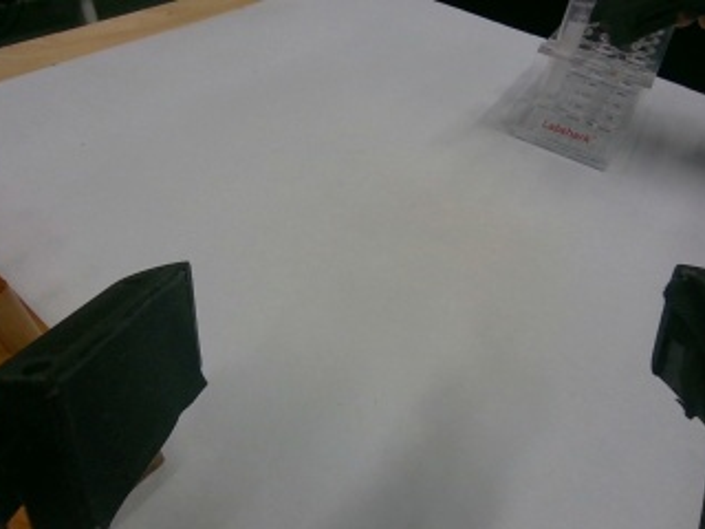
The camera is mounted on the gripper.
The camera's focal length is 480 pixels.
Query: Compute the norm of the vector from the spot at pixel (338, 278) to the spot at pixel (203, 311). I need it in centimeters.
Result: 7.1 cm
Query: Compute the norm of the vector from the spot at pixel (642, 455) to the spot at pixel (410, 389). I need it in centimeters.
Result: 10.5 cm
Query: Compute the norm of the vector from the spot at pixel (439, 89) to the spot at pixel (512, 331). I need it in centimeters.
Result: 26.3 cm
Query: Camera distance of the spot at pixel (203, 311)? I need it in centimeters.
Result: 24.0 cm
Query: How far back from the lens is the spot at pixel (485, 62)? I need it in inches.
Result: 18.6 in
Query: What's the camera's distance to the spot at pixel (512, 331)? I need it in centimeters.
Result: 24.4 cm
